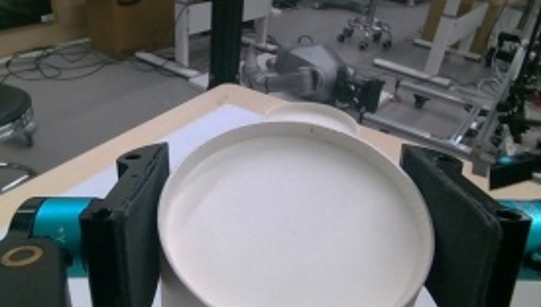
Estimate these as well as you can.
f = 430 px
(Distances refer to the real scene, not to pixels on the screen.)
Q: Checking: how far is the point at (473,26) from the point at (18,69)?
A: 2.9m
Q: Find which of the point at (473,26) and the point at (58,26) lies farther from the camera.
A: the point at (473,26)
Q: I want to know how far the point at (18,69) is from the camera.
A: 2.3m
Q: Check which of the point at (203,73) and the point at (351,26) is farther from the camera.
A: the point at (351,26)
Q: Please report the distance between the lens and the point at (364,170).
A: 0.1m
